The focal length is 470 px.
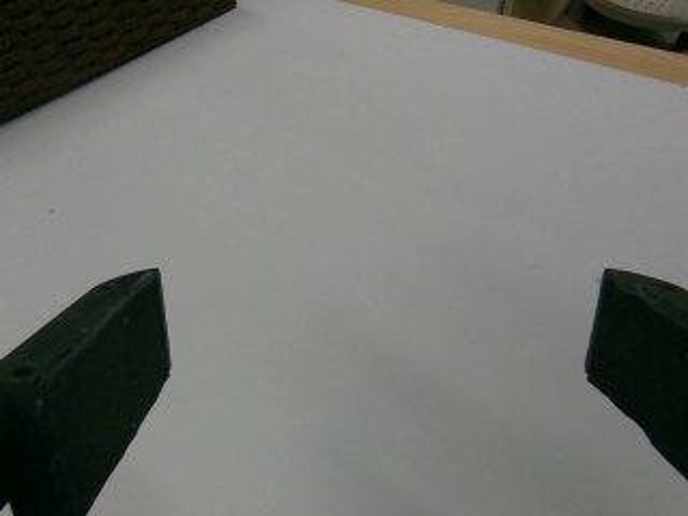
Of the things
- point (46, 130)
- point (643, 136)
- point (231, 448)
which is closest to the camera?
point (231, 448)

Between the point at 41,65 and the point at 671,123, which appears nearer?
the point at 671,123

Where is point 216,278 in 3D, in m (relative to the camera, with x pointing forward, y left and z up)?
(0.254, 0.070, -0.011)

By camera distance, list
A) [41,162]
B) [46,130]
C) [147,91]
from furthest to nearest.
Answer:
[147,91], [46,130], [41,162]

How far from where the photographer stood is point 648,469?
176 millimetres

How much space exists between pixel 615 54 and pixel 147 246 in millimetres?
416

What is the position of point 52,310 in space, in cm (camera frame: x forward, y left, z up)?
(24.7, 15.7, -2.8)

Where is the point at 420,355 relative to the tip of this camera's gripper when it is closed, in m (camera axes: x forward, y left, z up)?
(0.101, -0.028, -0.038)

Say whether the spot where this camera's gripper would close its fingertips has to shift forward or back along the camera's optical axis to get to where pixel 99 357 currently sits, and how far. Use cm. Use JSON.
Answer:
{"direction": "back", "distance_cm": 4.3}

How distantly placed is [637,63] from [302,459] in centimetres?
41.9

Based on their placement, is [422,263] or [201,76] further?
[201,76]

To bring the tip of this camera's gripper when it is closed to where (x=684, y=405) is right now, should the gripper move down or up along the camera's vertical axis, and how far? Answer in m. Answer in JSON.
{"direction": "down", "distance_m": 0.017}

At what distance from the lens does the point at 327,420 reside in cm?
19.7

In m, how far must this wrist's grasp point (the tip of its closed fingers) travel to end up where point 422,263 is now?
0.142

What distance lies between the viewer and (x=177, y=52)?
1.444 feet

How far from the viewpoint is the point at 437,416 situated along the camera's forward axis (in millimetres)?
195

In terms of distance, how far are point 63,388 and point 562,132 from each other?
33.1cm

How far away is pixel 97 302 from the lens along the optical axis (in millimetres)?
77

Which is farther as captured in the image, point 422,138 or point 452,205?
point 422,138

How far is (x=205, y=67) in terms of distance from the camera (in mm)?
417

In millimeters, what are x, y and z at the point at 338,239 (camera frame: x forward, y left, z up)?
(266, 3, 10)

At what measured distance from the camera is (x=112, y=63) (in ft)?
1.373

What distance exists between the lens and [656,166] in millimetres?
287

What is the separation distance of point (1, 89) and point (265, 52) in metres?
0.217

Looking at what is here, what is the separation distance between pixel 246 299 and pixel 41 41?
303 millimetres

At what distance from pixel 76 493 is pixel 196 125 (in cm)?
32.9

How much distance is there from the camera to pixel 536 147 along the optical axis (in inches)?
12.13
